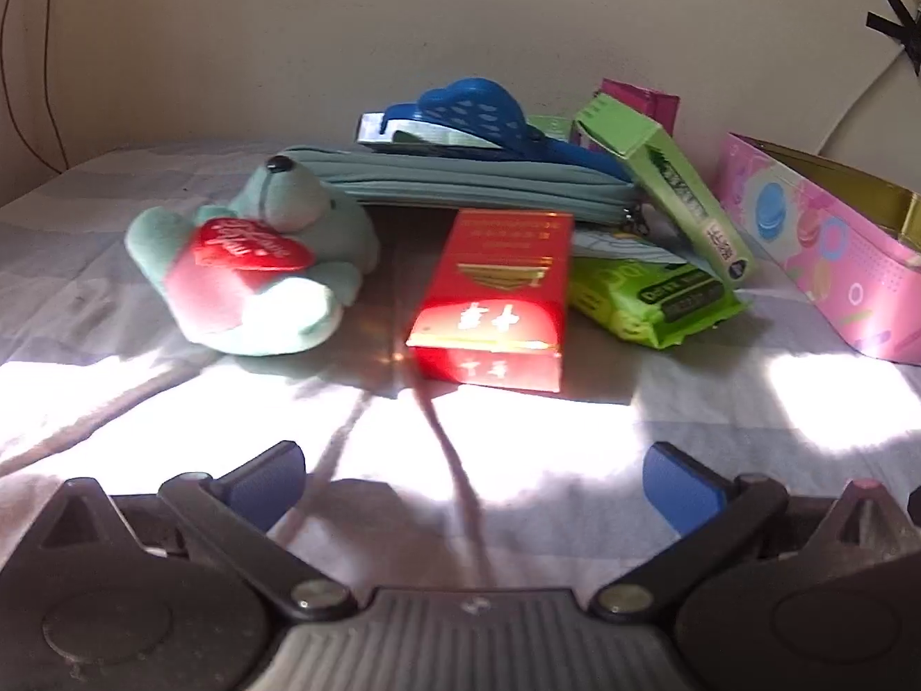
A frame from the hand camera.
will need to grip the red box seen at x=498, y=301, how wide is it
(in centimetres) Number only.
5.5
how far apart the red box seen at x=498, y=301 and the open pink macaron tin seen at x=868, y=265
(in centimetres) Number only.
22.1
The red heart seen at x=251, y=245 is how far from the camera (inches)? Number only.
6.9
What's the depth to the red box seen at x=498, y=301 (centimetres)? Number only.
19.3
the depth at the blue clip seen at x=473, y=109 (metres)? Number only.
0.277
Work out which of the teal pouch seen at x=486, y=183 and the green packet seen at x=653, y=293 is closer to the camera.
green packet
